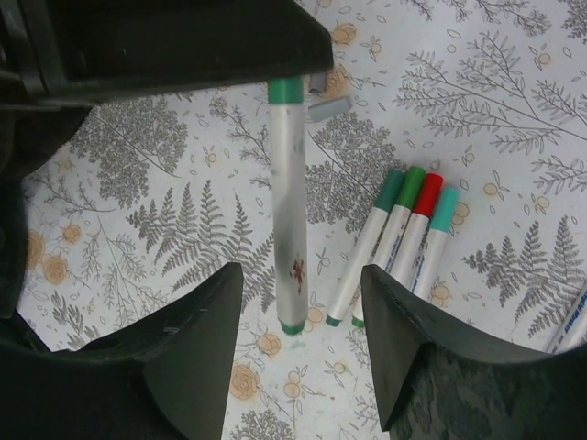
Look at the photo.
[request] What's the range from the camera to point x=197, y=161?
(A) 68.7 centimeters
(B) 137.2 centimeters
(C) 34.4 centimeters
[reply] C
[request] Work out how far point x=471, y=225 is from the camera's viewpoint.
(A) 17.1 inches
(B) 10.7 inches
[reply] B
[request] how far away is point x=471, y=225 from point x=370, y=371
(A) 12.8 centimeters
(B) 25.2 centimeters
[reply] A
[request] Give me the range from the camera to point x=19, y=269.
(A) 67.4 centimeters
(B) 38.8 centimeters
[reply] B
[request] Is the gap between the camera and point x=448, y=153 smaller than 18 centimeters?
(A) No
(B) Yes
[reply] A
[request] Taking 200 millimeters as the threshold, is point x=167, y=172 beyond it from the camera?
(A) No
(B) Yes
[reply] B
